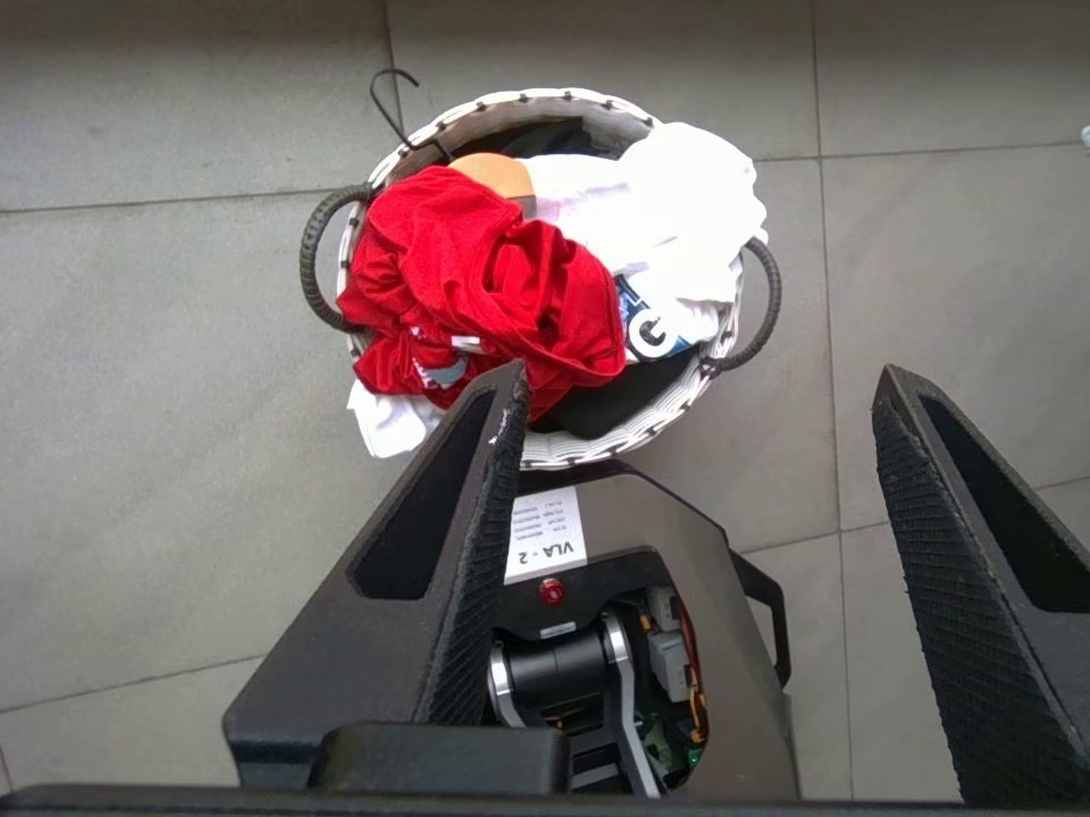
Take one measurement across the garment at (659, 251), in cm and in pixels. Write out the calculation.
Physical size ≈ 20.1 cm
Opposite edges: (632, 144), (684, 347)
Size in pixels = √((684 - 632)² + (347 - 144)²) = 210 px
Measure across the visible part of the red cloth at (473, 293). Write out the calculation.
Physical size ≈ 24.5 cm
Opposite edges: (351, 267), (621, 325)
Size in pixels = √((621 - 351)² + (325 - 267)²) = 276 px
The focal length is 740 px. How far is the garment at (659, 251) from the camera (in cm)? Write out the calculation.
Depth = focal length · physical size / size in pixels = 740 · 20.1 / 210 = 70.8 cm
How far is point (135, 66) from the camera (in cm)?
87.9
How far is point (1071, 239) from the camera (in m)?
1.331
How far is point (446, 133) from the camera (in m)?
0.672
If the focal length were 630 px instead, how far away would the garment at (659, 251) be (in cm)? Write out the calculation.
Depth = focal length · physical size / size in pixels = 630 · 20.1 / 210 = 60.3 cm
